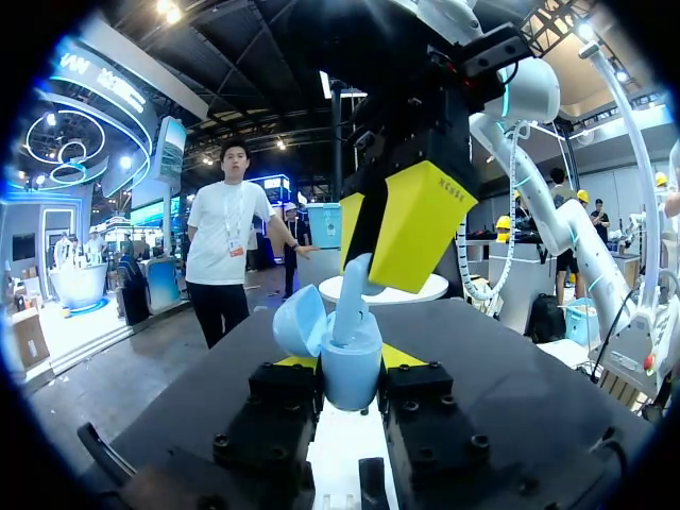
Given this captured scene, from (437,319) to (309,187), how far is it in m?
6.019

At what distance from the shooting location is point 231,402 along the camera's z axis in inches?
9.28

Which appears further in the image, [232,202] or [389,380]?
[232,202]

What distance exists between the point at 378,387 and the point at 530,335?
223.2cm

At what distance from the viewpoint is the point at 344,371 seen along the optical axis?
0.083 metres

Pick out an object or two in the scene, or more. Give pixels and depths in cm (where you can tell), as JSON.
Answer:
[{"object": "light blue earbud", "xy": [354, 298]}, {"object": "case", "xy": [351, 372], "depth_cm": 8.3}]

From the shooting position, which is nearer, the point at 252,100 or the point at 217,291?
the point at 217,291

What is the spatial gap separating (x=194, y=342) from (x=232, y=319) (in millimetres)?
1126

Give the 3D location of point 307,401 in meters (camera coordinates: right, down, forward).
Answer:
(-0.016, 0.052, 0.069)

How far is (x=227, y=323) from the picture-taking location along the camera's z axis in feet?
3.597

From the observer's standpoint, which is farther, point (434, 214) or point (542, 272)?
point (542, 272)

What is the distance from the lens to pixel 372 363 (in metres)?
0.085

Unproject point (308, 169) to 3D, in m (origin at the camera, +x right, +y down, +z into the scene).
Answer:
(-1.162, -2.540, 5.846)

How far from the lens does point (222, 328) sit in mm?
1083

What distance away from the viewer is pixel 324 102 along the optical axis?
4.774 m

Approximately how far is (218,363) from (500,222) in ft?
7.588

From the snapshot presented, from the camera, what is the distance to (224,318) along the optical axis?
109.1 cm

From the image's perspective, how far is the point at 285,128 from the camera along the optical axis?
5.294 m
